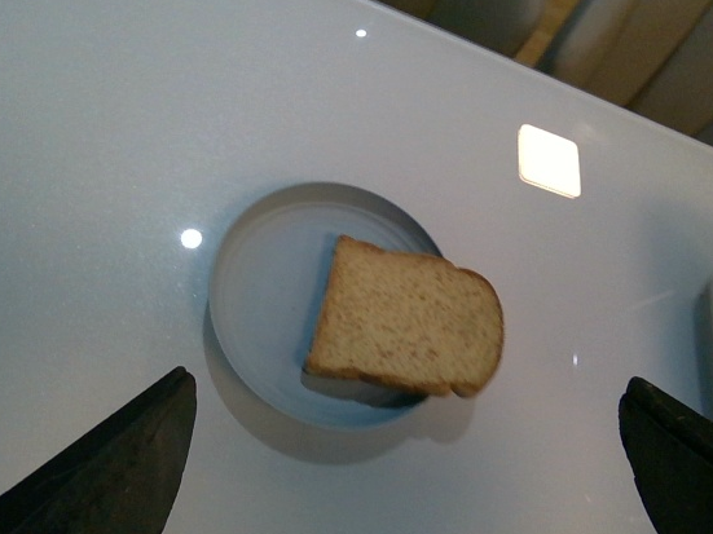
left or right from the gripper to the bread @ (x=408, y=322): right
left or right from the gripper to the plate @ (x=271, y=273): left
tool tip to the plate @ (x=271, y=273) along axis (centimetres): 27.1
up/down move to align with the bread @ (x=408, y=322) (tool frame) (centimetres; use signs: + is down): 15.2
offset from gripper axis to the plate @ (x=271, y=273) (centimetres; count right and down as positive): (-7.5, 12.5)
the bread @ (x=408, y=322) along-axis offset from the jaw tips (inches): 9.6
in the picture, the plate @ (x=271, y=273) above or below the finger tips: above
